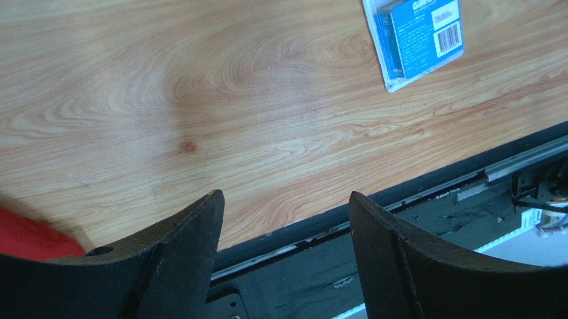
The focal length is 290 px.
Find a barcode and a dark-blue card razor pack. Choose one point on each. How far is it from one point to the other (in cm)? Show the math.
Barcode: at (448, 36), depth: about 28.9 cm
Dark-blue card razor pack: at (415, 27), depth: about 27.3 cm
Difference across the image: about 4.2 cm
Depth difference = 28.9 - 27.3 = 1.6 cm
Total distance = sqrt(difference across the image^2 + depth difference^2) = sqrt(4.2^2 + 1.6^2) = 4.5 cm
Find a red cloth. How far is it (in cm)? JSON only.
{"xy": [30, 242], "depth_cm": 21.6}
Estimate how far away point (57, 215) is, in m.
0.241
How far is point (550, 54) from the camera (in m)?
0.367
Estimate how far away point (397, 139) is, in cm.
33.1
